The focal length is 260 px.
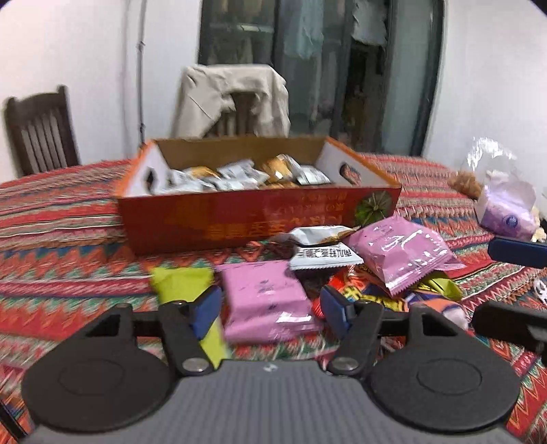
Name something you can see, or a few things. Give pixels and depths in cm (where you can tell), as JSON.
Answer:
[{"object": "orange cardboard box", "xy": [218, 222], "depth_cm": 24.6}, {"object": "patterned tablecloth", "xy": [61, 218], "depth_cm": 28.2}, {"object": "flat pink packet", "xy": [267, 301], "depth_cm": 18.7}, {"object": "tissue pack", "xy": [506, 212]}, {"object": "white packet", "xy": [324, 255], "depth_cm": 21.5}, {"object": "yellow-green packet", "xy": [181, 282], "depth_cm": 19.5}]

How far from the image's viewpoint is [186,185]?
32.1cm

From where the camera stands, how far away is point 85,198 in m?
0.334

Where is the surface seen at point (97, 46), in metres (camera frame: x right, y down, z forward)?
(-0.886, -0.926, 0.820)

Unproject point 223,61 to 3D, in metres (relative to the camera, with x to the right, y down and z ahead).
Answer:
(-0.357, -1.237, 1.587)

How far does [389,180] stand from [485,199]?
0.273m

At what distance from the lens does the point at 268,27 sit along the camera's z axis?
1.507m

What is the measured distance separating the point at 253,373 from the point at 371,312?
0.055 metres

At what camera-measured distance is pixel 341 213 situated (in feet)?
0.933

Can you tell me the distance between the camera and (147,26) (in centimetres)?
106.7

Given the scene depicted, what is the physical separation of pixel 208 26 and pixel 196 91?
87.8cm

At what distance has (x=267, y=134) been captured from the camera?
1147mm

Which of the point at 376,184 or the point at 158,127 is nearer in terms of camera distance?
the point at 376,184

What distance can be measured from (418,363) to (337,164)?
0.403 m

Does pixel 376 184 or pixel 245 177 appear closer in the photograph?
pixel 376 184

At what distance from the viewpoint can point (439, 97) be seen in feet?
6.342

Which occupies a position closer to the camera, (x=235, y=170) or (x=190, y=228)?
(x=190, y=228)

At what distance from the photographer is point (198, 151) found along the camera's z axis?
0.411 metres
